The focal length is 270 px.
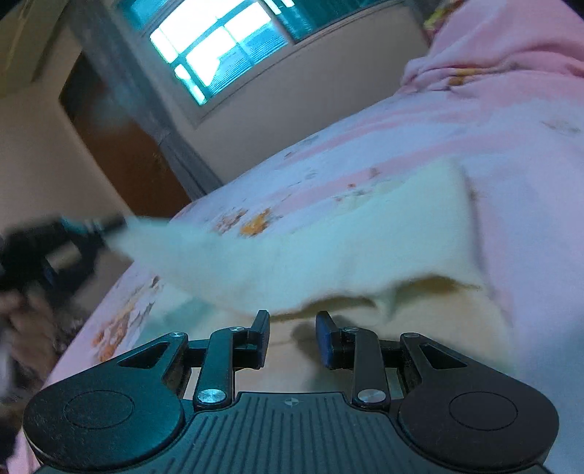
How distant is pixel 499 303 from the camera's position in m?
0.11

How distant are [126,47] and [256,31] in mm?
1029

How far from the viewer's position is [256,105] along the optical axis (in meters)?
1.50

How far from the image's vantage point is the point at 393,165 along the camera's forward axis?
0.992 ft

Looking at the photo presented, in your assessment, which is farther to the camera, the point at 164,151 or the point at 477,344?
the point at 164,151

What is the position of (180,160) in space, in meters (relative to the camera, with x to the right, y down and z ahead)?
(-0.756, -0.648, 1.696)

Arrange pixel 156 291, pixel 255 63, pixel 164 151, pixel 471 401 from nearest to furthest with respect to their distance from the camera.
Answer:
pixel 471 401 → pixel 156 291 → pixel 255 63 → pixel 164 151

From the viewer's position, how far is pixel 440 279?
13.6 centimetres

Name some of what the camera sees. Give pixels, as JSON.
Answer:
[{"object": "teal window", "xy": [219, 47]}, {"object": "small cream knitted garment", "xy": [365, 233]}]

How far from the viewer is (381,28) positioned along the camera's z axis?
101.8cm

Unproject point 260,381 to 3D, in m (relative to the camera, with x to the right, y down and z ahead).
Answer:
(-0.020, 0.084, 0.164)

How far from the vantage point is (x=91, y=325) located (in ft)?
2.15

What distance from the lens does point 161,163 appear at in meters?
1.88

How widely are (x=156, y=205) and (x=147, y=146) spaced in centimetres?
56.2

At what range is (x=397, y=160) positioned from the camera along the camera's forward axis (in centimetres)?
30.7

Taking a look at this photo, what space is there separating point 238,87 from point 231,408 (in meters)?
1.80

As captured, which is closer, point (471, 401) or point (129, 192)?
point (471, 401)

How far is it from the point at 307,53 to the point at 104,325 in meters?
1.58
